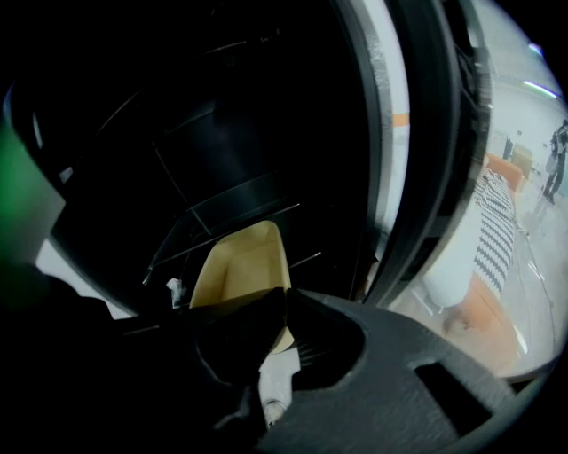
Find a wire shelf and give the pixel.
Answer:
(223, 233)

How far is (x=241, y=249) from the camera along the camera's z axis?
20.7 centimetres

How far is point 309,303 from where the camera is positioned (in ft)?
0.252

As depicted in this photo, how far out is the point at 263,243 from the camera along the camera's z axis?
0.207 meters
